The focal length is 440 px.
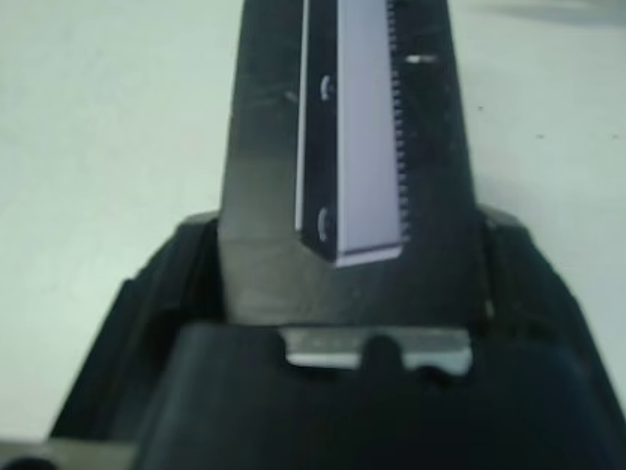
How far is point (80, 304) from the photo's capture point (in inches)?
7.05

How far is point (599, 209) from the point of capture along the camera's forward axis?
0.19m

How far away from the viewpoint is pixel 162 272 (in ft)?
0.28

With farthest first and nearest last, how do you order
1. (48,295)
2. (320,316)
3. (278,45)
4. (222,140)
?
(222,140) > (48,295) > (278,45) > (320,316)

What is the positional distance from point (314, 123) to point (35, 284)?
145mm

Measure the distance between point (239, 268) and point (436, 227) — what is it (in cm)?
4.1

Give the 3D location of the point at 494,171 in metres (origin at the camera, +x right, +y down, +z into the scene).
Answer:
(0.083, -0.029, 0.198)

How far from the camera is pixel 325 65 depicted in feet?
0.35

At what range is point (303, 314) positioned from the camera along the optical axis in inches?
3.34

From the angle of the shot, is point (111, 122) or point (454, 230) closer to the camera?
point (454, 230)

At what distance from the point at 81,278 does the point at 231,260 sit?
12.0 centimetres

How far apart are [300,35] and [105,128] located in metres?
0.14

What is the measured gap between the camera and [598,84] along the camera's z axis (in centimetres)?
21.8

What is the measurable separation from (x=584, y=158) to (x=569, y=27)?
8.7 centimetres

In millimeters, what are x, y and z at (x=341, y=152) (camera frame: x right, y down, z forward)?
(6, -18, 98)

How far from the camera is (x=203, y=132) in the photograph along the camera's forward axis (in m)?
0.21

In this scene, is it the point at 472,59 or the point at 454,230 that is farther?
the point at 472,59

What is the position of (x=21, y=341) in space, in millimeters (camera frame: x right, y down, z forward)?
(-109, 40, 173)

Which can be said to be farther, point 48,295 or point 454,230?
point 48,295

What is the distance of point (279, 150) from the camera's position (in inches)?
3.95

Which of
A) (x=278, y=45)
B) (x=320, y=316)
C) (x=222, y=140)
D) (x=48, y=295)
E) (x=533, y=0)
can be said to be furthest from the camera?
(x=533, y=0)

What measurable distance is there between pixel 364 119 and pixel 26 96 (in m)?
0.20

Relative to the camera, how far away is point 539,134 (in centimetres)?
20.6
